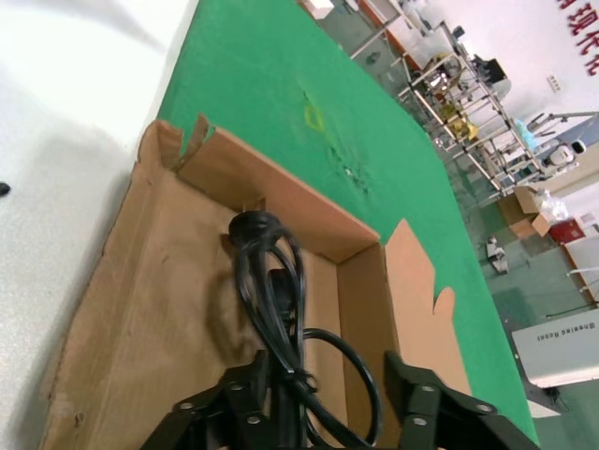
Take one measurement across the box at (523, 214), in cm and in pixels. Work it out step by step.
Real span ≈ 59.5 cm
Edges: (513, 193), (533, 233)
Span in pixels = √((533 − 513)² + (233 − 193)²) = 45 px
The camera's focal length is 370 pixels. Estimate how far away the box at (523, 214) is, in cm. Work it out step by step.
Depth = focal length × real span ÷ span in pixels = 370 × 59.5 ÷ 45 = 489.2 cm
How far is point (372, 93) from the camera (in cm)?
68.3
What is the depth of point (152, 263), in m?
0.217
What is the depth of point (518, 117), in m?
5.329
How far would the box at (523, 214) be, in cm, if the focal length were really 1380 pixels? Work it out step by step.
Depth = focal length × real span ÷ span in pixels = 1380 × 59.5 ÷ 45 = 1824.7 cm
